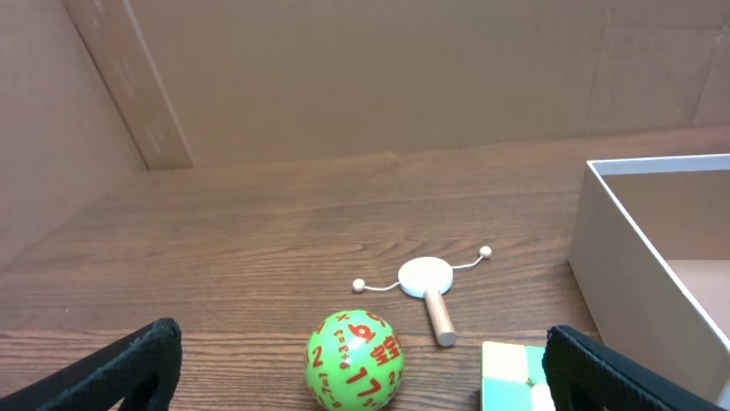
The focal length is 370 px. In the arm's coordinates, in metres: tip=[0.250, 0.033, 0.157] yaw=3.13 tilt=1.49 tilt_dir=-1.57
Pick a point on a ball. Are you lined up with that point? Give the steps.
Ball: pixel (355, 360)
Spot straight below the gripper: below the image
Offset right in the image ≈ -0.019 m
Offset up in the image ≈ 0.076 m
Image right, in the arm's axes = (cos(yaw), sin(yaw)) = (cos(3.13), sin(3.13)) = (-1.000, 0.012)
Image up, in the arm's axes = (-sin(yaw), cos(yaw)) = (-0.012, -1.000)
Move = offset right · image right + offset up · image up = -0.019 · (-1.000, 0.012) + 0.076 · (-0.012, -1.000) = (0.018, -0.076) m
New position = tip + move = (0.250, 0.033) + (0.018, -0.076) = (0.268, -0.043) m
Length of the move = √(0.018² + (-0.076)²) = 0.078 m
Lined up (within 0.02 m)? 0.078 ≥ 0.02, so no
